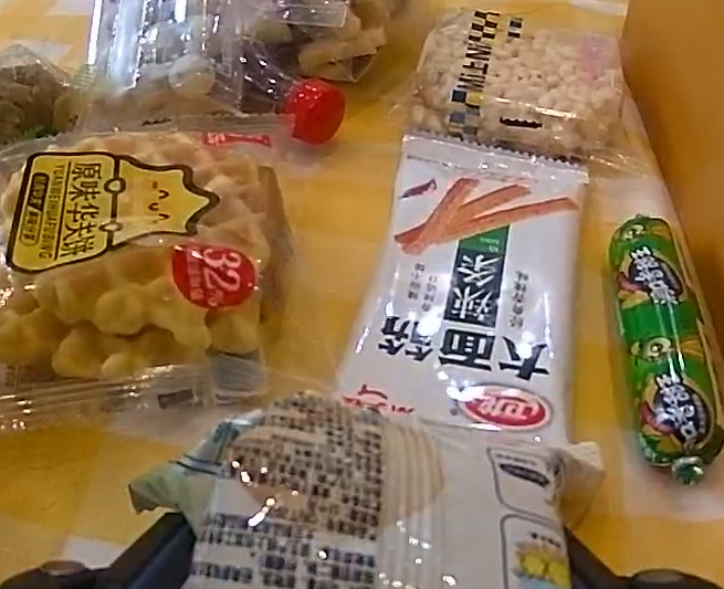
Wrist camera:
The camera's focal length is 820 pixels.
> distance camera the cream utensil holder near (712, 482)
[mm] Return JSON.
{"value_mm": null}
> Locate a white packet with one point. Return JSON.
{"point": [365, 555]}
